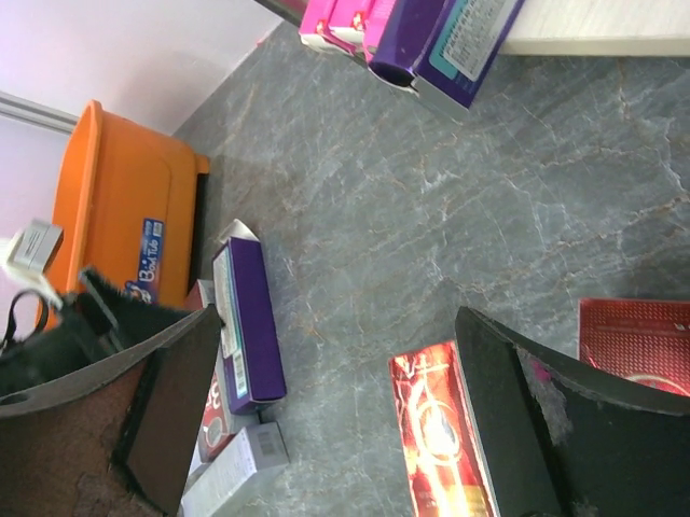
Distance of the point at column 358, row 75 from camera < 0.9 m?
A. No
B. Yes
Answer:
B
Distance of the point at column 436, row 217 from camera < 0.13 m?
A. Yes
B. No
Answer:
B
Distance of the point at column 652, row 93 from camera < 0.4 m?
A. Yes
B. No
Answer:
A
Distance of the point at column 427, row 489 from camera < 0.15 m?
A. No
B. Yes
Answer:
A
